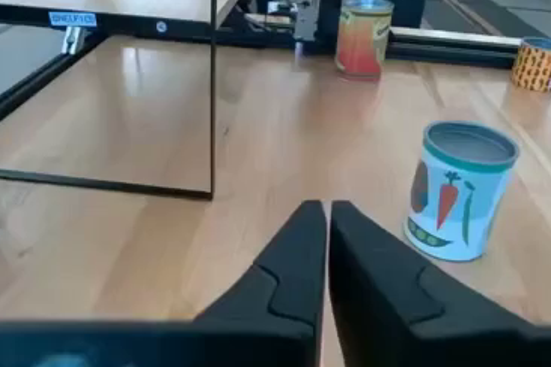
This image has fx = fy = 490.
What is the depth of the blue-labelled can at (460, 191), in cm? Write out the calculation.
Physical span ≈ 5.8 cm
Edge pixels: (414, 176), (497, 204)
Span in the image = √((497 − 414)² + (204 − 176)²) = 88 px
Depth = focal length × physical span / span in the image = 490 × 5.8 / 88 = 32.3 cm
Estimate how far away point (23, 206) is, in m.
0.381
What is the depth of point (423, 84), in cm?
66.6
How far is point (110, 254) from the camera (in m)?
0.339
